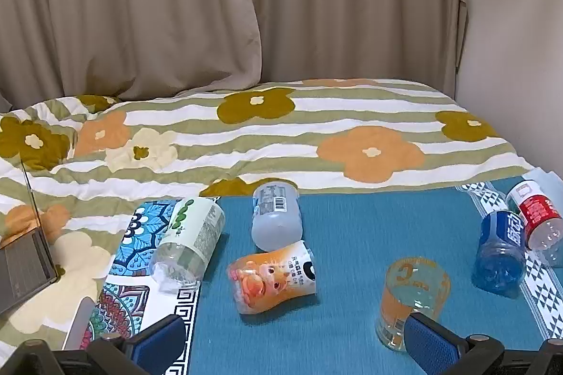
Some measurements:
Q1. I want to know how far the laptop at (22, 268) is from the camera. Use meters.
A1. 0.666m

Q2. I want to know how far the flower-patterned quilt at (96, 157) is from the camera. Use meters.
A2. 1.019m

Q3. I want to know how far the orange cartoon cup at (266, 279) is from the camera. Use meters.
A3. 0.344m

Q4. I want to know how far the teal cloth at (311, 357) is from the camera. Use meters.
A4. 0.339m

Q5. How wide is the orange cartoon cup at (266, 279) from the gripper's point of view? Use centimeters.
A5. 5.2cm

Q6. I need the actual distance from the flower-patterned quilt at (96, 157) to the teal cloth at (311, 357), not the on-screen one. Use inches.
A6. 40.4in

